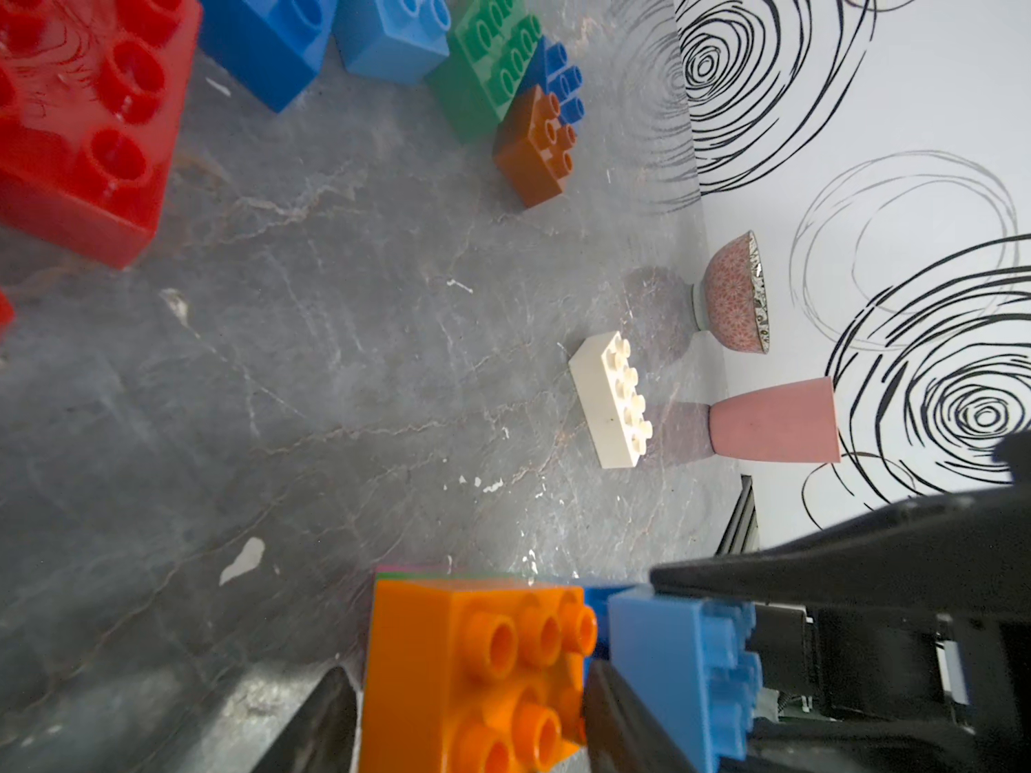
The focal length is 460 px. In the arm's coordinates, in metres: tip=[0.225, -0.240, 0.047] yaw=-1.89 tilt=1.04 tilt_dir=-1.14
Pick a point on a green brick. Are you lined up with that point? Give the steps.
Green brick: pixel (489, 65)
Where the gripper would land if lowered straight down: (465, 679)
Offset right in the image ~ 0.045 m
Offset up in the image ~ 0.186 m
Image right, in the arm's axes = (cos(yaw), sin(yaw)) = (cos(-1.89), sin(-1.89)) = (-0.314, -0.949)
Image up, in the arm's axes = (-sin(yaw), cos(yaw)) = (0.949, -0.314)
Move = offset right * image right + offset up * image up = 0.045 * (-0.314, -0.949) + 0.186 * (0.949, -0.314) = (0.162, -0.101) m
New position = tip + move = (0.225, -0.240) + (0.162, -0.101) = (0.387, -0.341) m
Distance to move = sqrt(0.162**2 + (-0.101)**2) = 0.191 m
Lined up (within 0.02 m)? 0.191 >= 0.02, so no
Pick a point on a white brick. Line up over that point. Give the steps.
White brick: pixel (615, 400)
Where the gripper would land if lowered straight down: (465, 679)
Offset right in the image ~ 0.152 m
Offset up in the image ~ 0.081 m
Image right, in the arm's axes = (cos(yaw), sin(yaw)) = (cos(-1.89), sin(-1.89)) = (-0.314, -0.949)
Image up, in the arm's axes = (-sin(yaw), cos(yaw)) = (0.949, -0.314)
Move = offset right * image right + offset up * image up = 0.152 * (-0.314, -0.949) + 0.081 * (0.949, -0.314) = (0.029, -0.170) m
New position = tip + move = (0.225, -0.240) + (0.029, -0.170) = (0.254, -0.410) m
Distance to move = sqrt(0.029**2 + (-0.170)**2) = 0.172 m
Lined up before moving (within 0.02 m)? 0.172 >= 0.02, so no
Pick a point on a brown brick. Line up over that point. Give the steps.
Brown brick: pixel (534, 141)
Where the gripper would land if lowered straight down: (465, 679)
Offset right in the image ~ 0.078 m
Offset up in the image ~ 0.175 m
Image right, in the arm's axes = (cos(yaw), sin(yaw)) = (cos(-1.89), sin(-1.89)) = (-0.314, -0.949)
Image up, in the arm's axes = (-sin(yaw), cos(yaw)) = (0.949, -0.314)
Move = offset right * image right + offset up * image up = 0.078 * (-0.314, -0.949) + 0.175 * (0.949, -0.314) = (0.142, -0.129) m
New position = tip + move = (0.225, -0.240) + (0.142, -0.129) = (0.367, -0.369) m
Distance to move = sqrt(0.142**2 + (-0.129)**2) = 0.192 m
Lined up before moving (within 0.02 m)? 0.192 >= 0.02, so no
